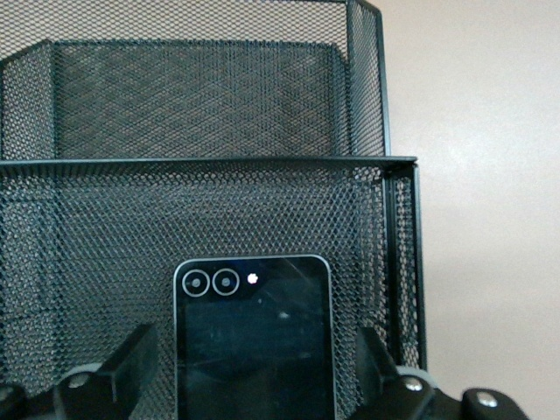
What three-part shift, in the hand's frame, reaches the phone at column 254, row 319 in meters?
0.002 to the left; 0.011 up; 0.007 back
